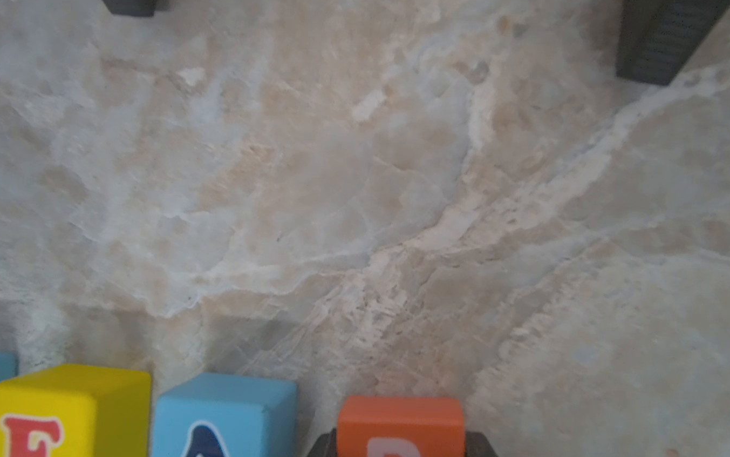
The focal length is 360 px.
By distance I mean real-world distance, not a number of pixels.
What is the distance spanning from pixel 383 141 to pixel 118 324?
97mm

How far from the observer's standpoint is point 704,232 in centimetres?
8.7

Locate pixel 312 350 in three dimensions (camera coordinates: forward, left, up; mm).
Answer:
(107, 15, -33)

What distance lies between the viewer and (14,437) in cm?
10.2

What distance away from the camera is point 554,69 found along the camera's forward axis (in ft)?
0.318

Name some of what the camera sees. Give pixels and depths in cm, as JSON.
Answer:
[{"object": "block", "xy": [217, 454], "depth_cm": 9.3}]

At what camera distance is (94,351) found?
12.1 cm

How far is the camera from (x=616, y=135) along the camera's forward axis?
0.093 meters

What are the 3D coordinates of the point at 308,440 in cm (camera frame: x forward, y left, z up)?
(10.6, 1.6, -5.8)

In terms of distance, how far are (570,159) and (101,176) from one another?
0.141 meters

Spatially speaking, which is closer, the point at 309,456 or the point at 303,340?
the point at 309,456

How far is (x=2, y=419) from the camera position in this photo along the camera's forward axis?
0.103 meters

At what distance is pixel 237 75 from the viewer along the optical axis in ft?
0.380

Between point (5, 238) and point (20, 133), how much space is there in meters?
0.032

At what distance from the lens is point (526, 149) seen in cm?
9.7

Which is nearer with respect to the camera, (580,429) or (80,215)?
(580,429)

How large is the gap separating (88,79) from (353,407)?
125 mm
